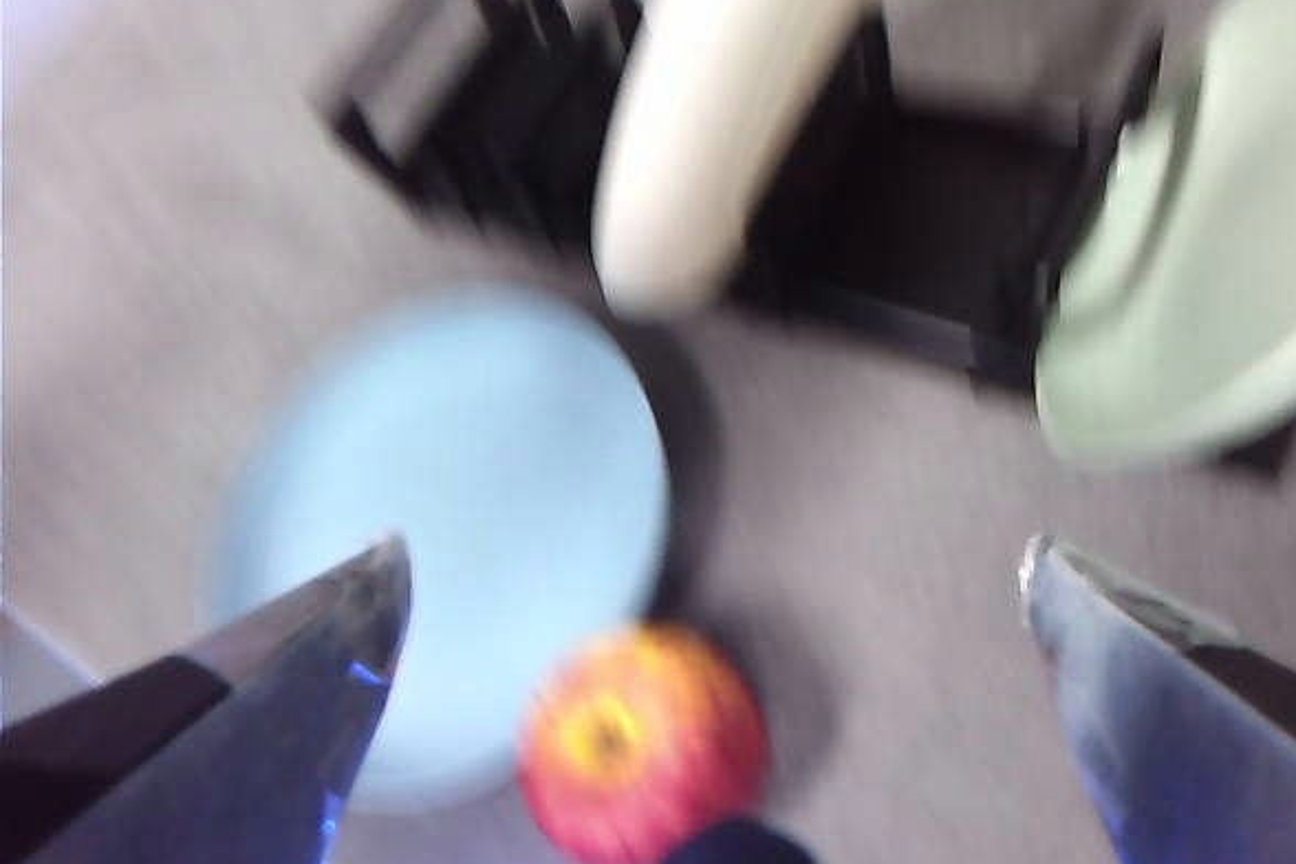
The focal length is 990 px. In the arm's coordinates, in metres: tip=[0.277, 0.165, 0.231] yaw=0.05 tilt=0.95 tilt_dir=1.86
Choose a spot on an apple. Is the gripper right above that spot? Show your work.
Apple: pixel (644, 739)
Spot straight below the gripper: (924, 797)
Gap right in the picture ≈ -0.068 m
Gap up in the picture ≈ 0.008 m
Picture right, in the arm's axes = (cos(yaw), sin(yaw)) = (cos(0.05), sin(0.05)) = (0.999, 0.050)
Picture up, in the arm's axes = (-sin(yaw), cos(yaw)) = (-0.050, 0.999)
Move = gap right × picture right + gap up × picture up = -0.068 × (0.999, 0.050) + 0.008 × (-0.050, 0.999) = (-0.068, 0.005) m
New position = tip + move = (0.277, 0.165) + (-0.068, 0.005) = (0.209, 0.170) m
Length of the move = √((-0.068)² + 0.005²) = 0.068 m
Lined up (within 0.02 m)? 0.068 ≥ 0.02, so no
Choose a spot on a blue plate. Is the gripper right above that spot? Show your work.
Blue plate: pixel (452, 510)
Spot straight below the gripper: (924, 797)
Gap right in the picture ≈ -0.182 m
Gap up in the picture ≈ 0.114 m
Picture right, in the arm's axes = (cos(yaw), sin(yaw)) = (cos(0.05), sin(0.05)) = (0.999, 0.050)
Picture up, in the arm's axes = (-sin(yaw), cos(yaw)) = (-0.050, 0.999)
Move = gap right × picture right + gap up × picture up = -0.182 × (0.999, 0.050) + 0.114 × (-0.050, 0.999) = (-0.188, 0.105) m
New position = tip + move = (0.277, 0.165) + (-0.188, 0.105) = (0.089, 0.270) m
Length of the move = √((-0.188)² + 0.105²) = 0.215 m
Lined up (within 0.02 m)? 0.215 ≥ 0.02, so no
